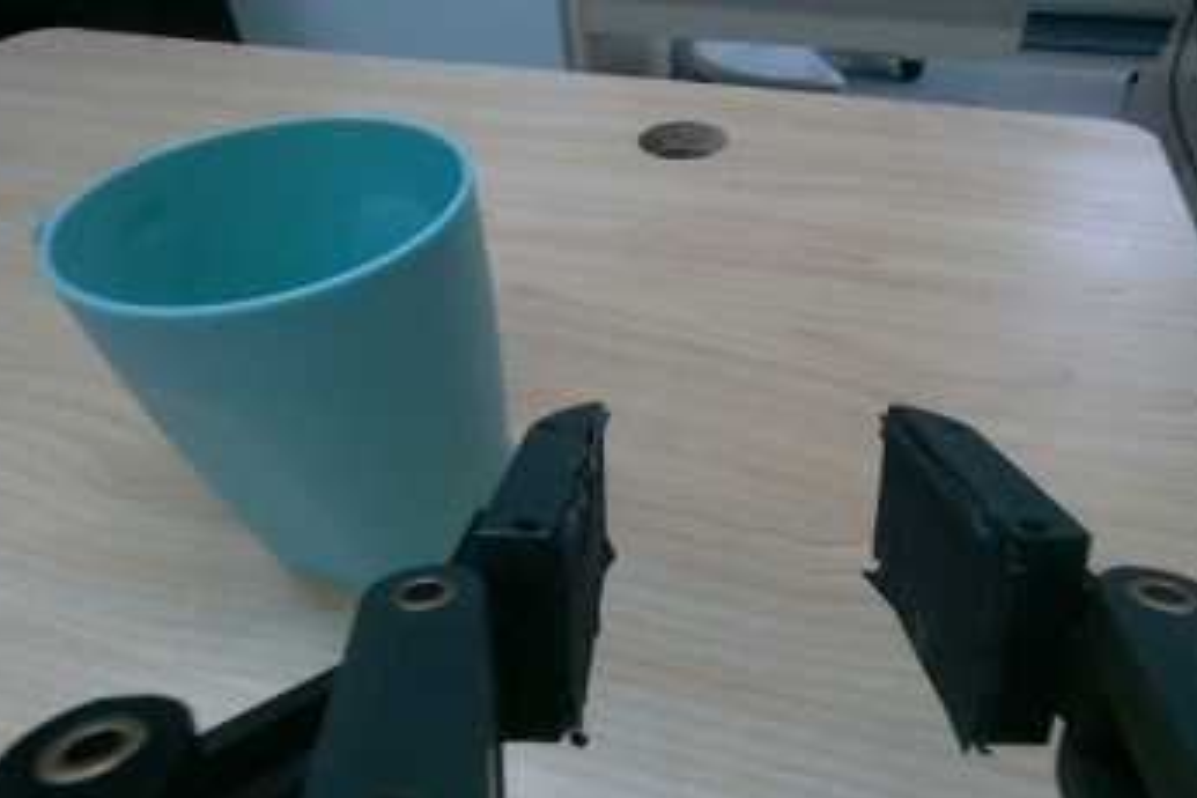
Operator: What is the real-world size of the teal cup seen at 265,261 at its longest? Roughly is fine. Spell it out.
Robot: eleven centimetres
